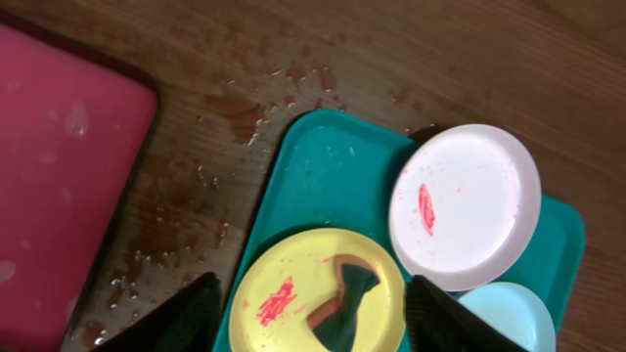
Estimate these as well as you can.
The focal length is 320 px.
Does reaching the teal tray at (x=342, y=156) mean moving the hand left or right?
Right
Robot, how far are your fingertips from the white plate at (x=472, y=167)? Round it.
Around 0.32 meters
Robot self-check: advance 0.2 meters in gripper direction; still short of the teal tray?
Yes
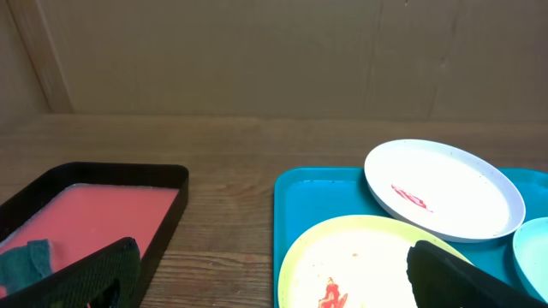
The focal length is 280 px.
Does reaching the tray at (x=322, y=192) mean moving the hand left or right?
Right
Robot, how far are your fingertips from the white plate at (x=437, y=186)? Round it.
Around 0.36 meters
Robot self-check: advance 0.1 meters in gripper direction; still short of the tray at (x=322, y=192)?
Yes
